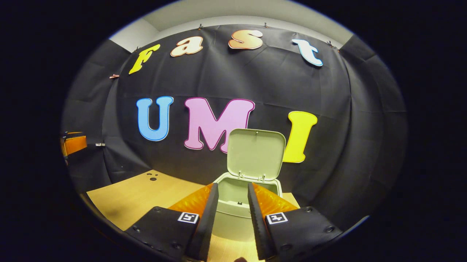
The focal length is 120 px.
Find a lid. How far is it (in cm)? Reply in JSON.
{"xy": [257, 146], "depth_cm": 38.8}
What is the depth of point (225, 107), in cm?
54.0
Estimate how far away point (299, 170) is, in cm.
56.0
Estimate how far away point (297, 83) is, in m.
0.471
